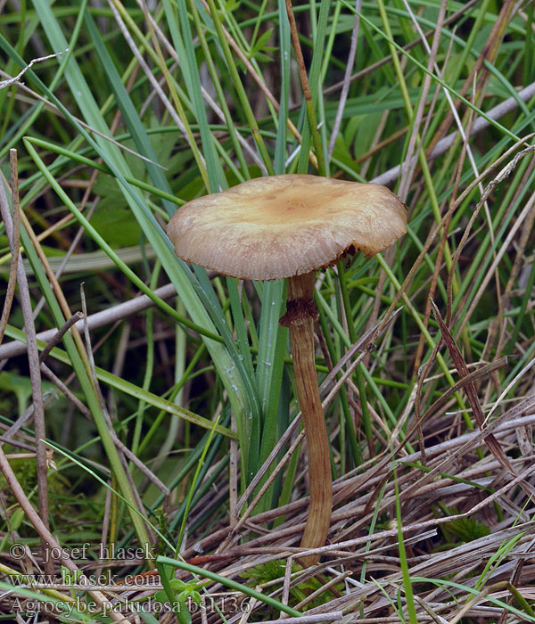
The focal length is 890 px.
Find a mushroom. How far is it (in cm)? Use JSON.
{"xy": [292, 254], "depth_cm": 10.1}
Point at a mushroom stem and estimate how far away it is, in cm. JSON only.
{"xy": [310, 410], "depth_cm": 12.0}
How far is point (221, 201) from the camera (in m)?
0.12
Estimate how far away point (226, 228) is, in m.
0.11
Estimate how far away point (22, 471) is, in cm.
15.4
